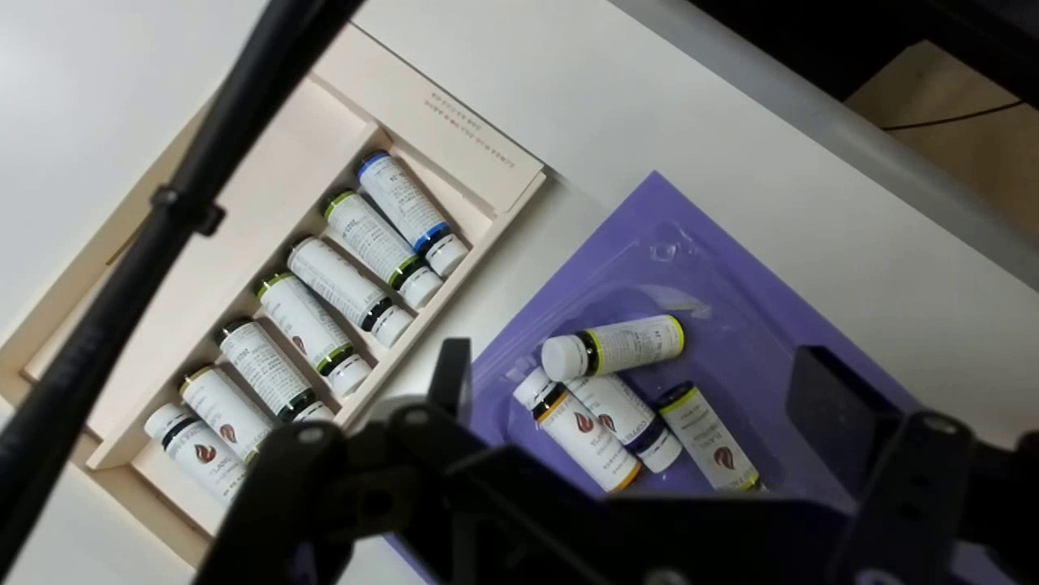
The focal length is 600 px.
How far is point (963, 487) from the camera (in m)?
0.090
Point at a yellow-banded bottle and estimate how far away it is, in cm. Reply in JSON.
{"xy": [636, 346], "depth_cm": 30.3}
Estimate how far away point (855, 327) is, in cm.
33.7
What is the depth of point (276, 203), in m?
0.352
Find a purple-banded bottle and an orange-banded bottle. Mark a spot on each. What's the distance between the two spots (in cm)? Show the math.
Purple-banded bottle: at (624, 419), depth: about 31.1 cm
Orange-banded bottle: at (588, 438), depth: about 31.0 cm
Difference across the image: about 2.1 cm
Depth difference = 31.1 - 31.0 = 0.1 cm
Distance = sqrt(difference across the image^2 + depth difference^2) = sqrt(2.1^2 + 0.1^2) = 2.1 cm
